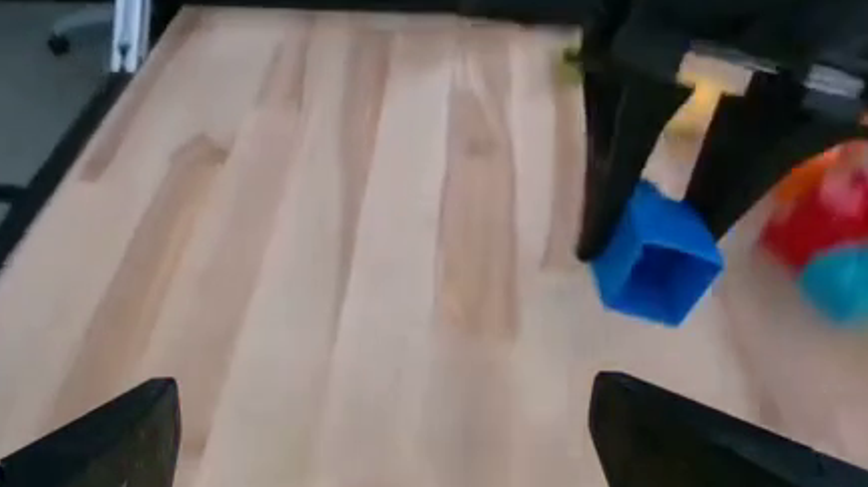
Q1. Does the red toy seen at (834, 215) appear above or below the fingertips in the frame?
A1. In the frame, the red toy seen at (834, 215) is above the fingertips.

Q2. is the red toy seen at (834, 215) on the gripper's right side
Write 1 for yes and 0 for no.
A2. 1

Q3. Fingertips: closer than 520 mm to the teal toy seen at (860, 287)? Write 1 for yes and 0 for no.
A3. 1

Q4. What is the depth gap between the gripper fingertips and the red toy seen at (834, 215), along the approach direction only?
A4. 209 mm in the pointing direction.

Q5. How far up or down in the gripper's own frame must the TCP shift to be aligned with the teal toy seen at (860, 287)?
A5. Go 41 mm down.

